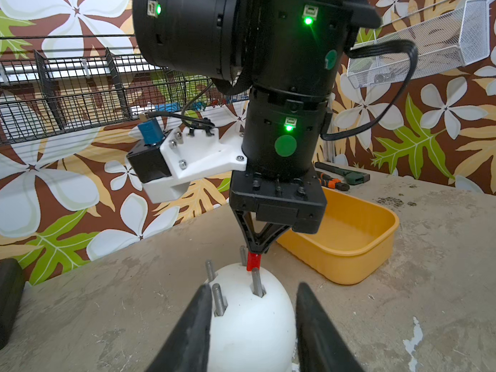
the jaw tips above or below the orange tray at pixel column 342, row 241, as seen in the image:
below
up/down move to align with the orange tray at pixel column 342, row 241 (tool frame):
down by 25.1 centimetres
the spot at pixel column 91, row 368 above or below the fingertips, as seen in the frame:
below
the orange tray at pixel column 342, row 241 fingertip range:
41.6 centimetres
